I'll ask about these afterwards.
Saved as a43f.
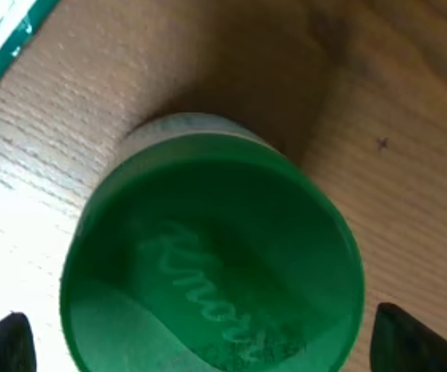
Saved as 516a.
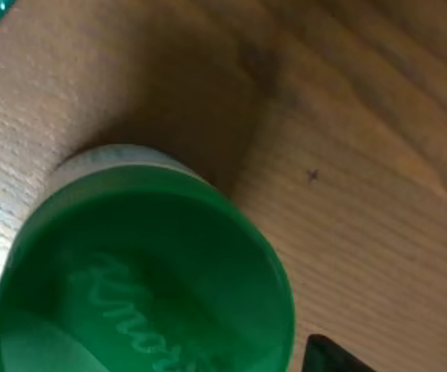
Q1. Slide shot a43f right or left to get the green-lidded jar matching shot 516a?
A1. left

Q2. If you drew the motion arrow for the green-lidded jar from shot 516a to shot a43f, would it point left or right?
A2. right

